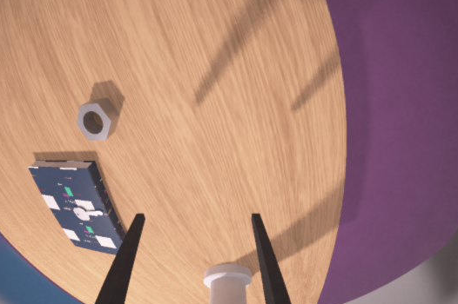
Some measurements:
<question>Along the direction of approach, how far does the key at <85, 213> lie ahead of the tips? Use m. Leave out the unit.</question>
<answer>0.067</answer>
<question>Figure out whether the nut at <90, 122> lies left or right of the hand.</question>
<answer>left</answer>
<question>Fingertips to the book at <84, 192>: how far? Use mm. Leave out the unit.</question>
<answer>172</answer>
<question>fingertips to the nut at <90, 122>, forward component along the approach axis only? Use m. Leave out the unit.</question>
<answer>0.073</answer>
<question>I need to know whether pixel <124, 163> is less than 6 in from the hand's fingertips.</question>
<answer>Yes.</answer>
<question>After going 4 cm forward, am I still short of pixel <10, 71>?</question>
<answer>Yes.</answer>
